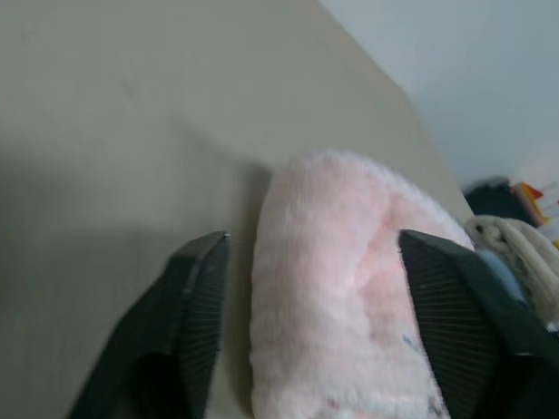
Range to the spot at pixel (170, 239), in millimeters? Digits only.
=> 136
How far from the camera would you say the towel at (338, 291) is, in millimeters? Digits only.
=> 146
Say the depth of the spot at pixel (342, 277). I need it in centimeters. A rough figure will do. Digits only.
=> 15
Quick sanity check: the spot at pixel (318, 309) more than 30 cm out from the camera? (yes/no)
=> No
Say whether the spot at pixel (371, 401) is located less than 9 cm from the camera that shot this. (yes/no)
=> No
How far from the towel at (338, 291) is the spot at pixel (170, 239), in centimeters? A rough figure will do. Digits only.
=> 7
